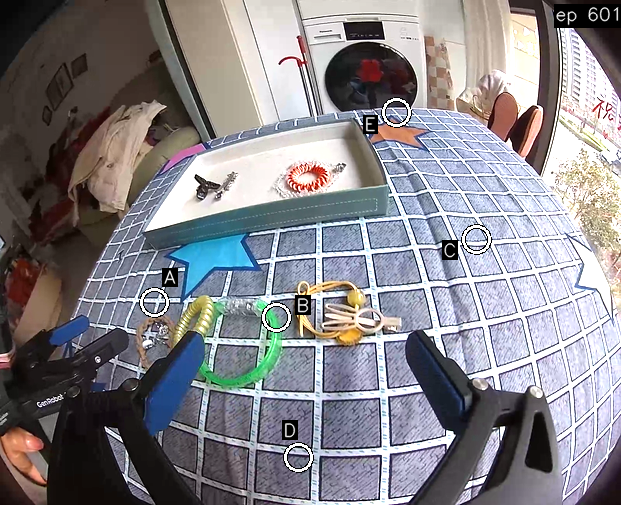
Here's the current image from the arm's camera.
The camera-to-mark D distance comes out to 0.12 metres.
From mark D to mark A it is 0.21 metres.
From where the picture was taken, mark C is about 0.19 metres away.
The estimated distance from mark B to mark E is 0.48 metres.
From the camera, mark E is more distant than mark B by 0.22 metres.
